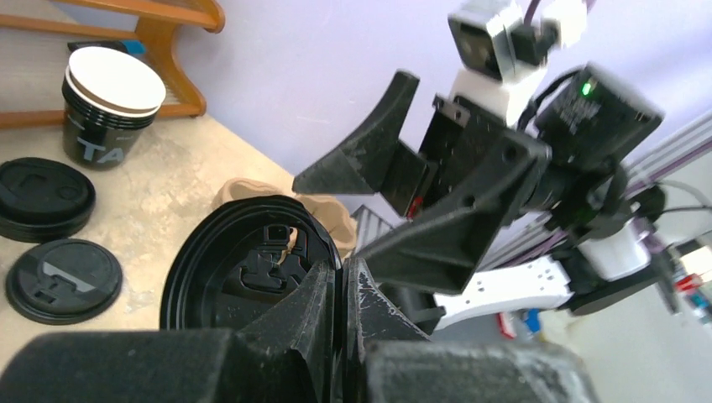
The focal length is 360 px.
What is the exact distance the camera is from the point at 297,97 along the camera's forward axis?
644mm

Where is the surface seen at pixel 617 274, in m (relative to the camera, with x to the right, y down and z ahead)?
(0.328, 0.090, 0.457)

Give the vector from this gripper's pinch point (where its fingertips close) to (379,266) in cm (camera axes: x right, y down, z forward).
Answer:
(1.8, 1.0, 5.4)

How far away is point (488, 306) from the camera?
0.474 metres

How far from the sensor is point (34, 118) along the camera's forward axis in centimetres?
40.7

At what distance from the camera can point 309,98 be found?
0.642 meters

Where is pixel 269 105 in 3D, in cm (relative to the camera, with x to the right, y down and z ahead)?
(-16.8, -18.3, 66.1)

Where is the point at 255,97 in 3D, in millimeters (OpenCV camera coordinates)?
(-193, -195, 656)

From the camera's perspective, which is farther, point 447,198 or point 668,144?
point 668,144

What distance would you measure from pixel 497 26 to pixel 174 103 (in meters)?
0.538

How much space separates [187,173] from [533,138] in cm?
49.0

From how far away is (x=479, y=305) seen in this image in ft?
1.534

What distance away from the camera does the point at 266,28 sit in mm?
581

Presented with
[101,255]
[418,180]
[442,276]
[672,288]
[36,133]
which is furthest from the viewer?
[672,288]

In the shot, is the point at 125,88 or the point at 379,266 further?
the point at 125,88

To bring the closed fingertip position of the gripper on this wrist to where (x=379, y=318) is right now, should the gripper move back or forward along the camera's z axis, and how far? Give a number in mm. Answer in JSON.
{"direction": "back", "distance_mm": 64}

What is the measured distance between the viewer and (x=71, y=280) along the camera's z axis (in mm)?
347

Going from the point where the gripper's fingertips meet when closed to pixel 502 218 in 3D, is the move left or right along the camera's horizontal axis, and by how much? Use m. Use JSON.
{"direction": "right", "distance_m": 0.085}

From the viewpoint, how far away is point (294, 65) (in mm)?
610

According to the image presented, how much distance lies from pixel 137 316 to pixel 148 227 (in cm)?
11.4

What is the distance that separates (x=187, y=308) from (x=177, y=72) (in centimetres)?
55.3

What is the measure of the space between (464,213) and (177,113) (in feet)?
1.736

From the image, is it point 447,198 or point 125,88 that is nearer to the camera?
point 447,198

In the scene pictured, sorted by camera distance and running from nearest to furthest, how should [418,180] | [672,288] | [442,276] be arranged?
[442,276], [418,180], [672,288]

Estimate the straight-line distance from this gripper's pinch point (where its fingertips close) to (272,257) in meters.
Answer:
0.037

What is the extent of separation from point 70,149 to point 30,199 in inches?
3.69

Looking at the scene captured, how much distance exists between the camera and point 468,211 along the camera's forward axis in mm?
192
